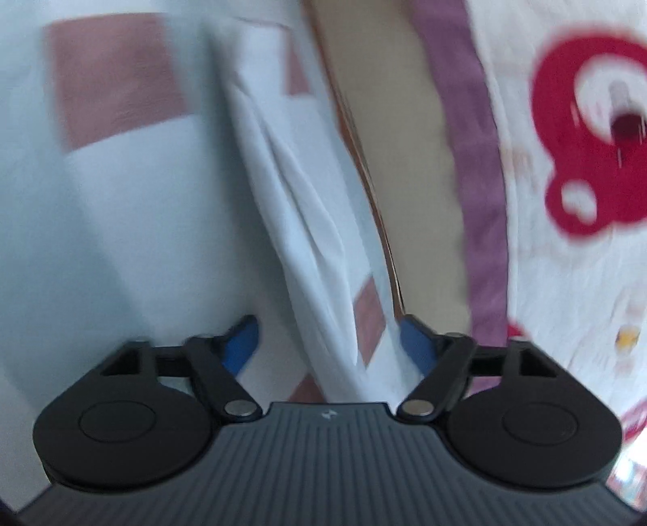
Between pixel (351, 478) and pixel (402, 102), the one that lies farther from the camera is pixel (402, 102).
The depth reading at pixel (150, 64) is 10.9 centimetres.
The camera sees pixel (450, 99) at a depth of 22.2 centimetres.
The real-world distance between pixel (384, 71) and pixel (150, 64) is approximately 20.0 centimetres.
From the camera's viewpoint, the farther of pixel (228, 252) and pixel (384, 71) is pixel (384, 71).
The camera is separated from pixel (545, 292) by 26.8 centimetres.
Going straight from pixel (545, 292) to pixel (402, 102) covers 24.4 centimetres.
